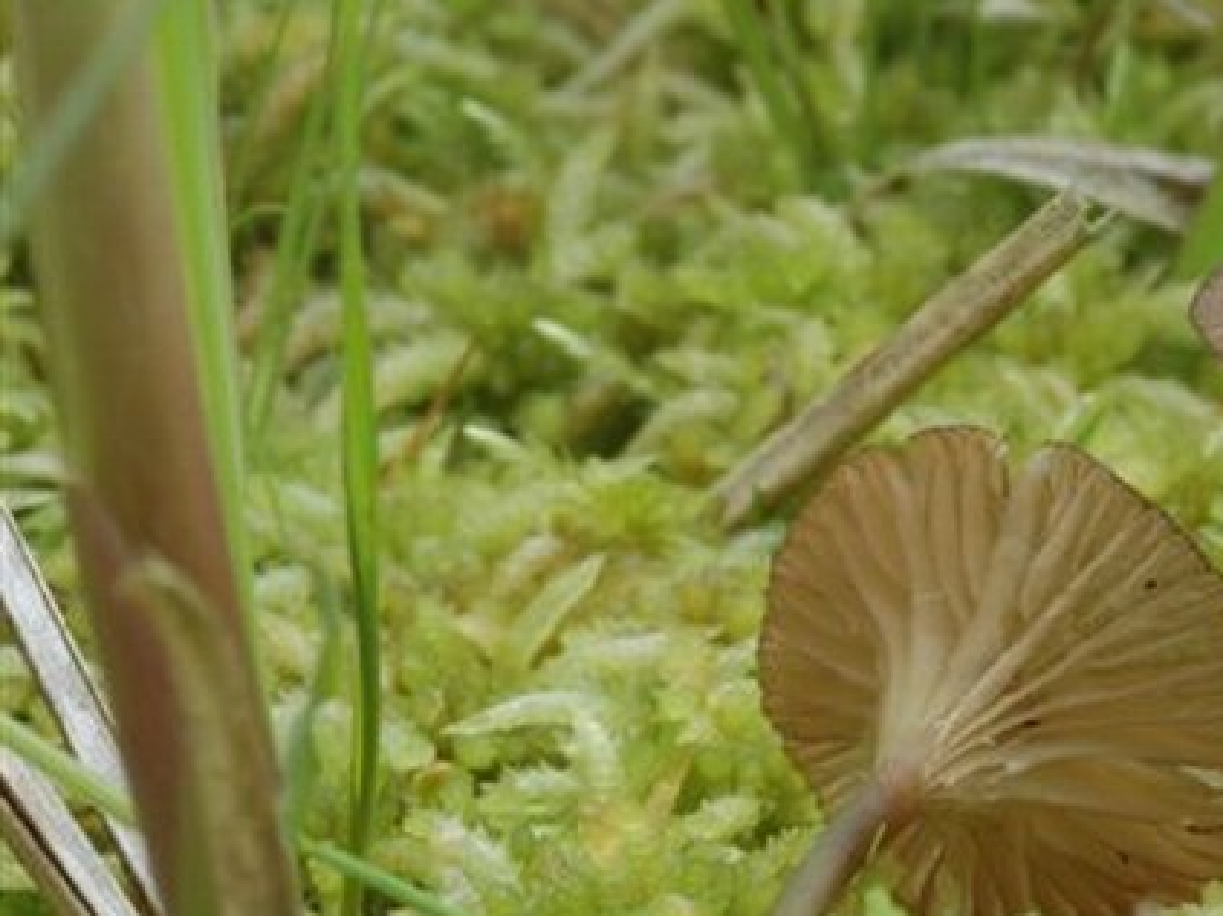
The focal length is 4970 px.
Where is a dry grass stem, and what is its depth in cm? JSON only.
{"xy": [909, 356], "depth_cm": 33.1}
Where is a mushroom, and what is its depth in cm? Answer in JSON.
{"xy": [1004, 700], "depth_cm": 28.3}
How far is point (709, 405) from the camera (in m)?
0.361
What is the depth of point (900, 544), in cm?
28.6
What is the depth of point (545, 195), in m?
0.395
